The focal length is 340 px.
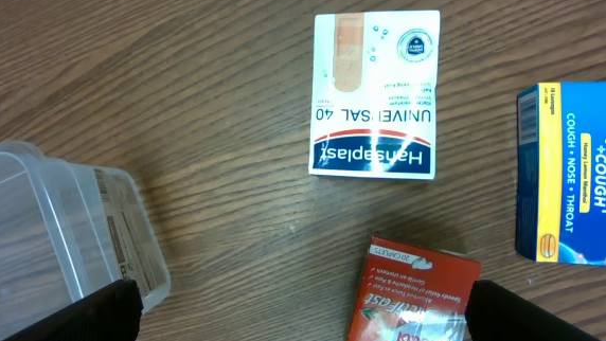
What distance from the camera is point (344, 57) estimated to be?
22.4 cm

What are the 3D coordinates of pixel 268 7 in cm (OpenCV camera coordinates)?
(-2.7, -12.7, 26.8)

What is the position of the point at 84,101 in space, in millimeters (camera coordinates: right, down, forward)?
(-186, -59, 288)

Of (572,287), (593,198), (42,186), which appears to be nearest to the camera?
(42,186)

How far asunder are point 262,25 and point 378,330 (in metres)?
0.236

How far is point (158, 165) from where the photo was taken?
277 millimetres

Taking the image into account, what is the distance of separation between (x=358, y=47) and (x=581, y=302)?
22.8 centimetres

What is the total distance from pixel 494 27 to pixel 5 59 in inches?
15.90

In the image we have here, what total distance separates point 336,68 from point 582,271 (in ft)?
0.708

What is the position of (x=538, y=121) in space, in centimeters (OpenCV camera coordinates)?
(14.7, -3.1, 21.5)

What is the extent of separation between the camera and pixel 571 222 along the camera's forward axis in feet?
0.684

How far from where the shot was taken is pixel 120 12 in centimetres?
28.6

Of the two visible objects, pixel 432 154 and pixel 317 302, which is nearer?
pixel 432 154

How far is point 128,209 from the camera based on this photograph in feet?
0.812

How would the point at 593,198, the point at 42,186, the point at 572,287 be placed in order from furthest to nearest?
the point at 572,287 > the point at 593,198 > the point at 42,186

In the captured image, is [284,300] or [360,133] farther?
[284,300]

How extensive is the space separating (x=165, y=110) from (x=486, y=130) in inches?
9.64

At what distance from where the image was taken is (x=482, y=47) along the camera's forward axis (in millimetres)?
246

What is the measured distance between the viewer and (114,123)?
28.3 centimetres

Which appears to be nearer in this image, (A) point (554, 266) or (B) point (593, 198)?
(B) point (593, 198)

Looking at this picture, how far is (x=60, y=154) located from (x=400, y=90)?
0.281m

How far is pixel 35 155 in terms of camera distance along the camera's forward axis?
0.186m

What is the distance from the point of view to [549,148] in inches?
8.34
